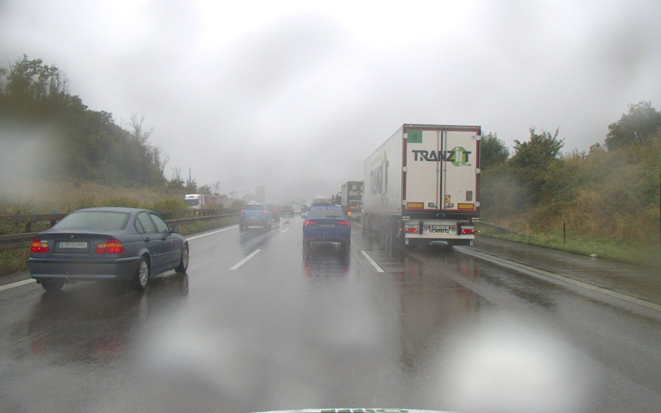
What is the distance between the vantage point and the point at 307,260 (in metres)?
19.4

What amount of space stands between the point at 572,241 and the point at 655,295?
533 inches

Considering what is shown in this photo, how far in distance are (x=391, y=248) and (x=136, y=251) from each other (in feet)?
35.0

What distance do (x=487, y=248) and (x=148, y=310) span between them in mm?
12117

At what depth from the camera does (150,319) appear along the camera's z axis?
7.37 m

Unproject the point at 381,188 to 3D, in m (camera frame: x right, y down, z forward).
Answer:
(1.48, -0.45, 18.21)

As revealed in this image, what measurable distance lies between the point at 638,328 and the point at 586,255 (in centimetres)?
1254

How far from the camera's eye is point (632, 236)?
22179mm

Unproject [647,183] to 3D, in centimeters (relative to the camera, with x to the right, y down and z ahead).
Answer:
(1378, -84, 2455)

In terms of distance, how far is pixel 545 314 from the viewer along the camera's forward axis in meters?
7.98

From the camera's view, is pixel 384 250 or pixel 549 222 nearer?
pixel 384 250

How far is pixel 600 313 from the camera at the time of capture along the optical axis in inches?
314

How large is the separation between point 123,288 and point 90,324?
0.68m

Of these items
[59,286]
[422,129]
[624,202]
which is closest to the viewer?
[59,286]

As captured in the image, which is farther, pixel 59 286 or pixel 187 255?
pixel 187 255

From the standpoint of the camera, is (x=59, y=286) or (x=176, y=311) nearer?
(x=176, y=311)

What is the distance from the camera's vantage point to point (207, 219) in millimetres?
34105

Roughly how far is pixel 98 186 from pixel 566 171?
32.0 metres

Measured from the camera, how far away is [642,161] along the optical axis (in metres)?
29.5

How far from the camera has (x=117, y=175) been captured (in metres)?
8.81

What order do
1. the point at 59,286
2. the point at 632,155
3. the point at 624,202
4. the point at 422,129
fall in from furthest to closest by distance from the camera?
1. the point at 632,155
2. the point at 624,202
3. the point at 422,129
4. the point at 59,286

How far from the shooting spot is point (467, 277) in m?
11.9

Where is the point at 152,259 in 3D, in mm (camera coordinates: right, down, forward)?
(-3271, 953, 9910)
